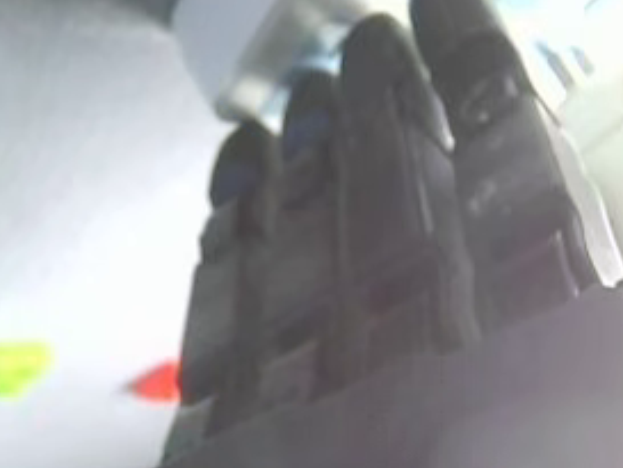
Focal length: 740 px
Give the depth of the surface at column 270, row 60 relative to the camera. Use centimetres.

16.3 centimetres.

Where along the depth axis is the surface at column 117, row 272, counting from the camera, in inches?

11.4 inches.

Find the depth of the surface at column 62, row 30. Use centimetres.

17.6 centimetres.

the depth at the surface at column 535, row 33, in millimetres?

200 millimetres.

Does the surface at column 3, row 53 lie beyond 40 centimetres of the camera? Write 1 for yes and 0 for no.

0

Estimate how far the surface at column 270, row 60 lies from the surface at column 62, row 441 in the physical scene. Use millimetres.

344 millimetres.

